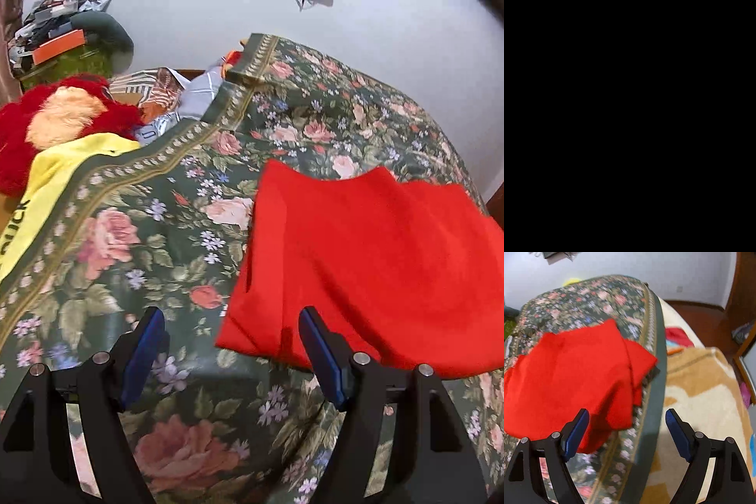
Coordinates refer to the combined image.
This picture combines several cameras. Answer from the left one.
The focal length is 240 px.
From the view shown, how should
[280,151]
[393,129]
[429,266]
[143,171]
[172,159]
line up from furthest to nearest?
[393,129], [280,151], [172,159], [143,171], [429,266]

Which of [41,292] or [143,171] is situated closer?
[41,292]

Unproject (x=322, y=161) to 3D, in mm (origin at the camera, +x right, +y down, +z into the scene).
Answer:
(107, -133, 324)

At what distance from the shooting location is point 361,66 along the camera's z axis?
0.903m

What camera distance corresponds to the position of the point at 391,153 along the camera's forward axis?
0.307 meters

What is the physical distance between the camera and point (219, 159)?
311 mm

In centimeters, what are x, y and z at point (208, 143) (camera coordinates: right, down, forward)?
(-6.4, -16.5, 32.9)

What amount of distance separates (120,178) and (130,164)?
4.5cm

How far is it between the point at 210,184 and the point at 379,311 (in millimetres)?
225

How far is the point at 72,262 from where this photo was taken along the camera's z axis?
134 mm

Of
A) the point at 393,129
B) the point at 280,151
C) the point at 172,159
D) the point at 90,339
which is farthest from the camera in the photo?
the point at 393,129

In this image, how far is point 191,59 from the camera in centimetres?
97.2

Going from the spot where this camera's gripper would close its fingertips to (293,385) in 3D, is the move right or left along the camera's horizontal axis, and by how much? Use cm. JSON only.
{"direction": "right", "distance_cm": 4.2}

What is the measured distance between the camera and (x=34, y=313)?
0.109m

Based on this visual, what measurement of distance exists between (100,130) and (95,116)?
33 mm

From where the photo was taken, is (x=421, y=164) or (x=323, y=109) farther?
(x=323, y=109)

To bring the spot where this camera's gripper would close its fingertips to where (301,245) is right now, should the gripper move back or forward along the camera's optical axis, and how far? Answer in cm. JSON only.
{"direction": "forward", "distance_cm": 5.7}

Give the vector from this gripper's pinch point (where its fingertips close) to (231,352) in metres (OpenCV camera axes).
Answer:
(0.000, 0.031, 0.013)

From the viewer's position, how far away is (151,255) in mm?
165

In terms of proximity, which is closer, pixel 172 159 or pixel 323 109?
pixel 172 159

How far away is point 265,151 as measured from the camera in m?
0.358

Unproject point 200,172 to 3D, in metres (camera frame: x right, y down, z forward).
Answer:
(-0.063, -0.099, 0.281)

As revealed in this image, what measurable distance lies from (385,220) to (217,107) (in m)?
0.308

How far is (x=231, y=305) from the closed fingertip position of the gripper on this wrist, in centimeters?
2.5

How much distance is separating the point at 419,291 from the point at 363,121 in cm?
40.5

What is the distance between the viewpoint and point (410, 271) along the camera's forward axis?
183mm

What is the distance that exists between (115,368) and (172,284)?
104mm
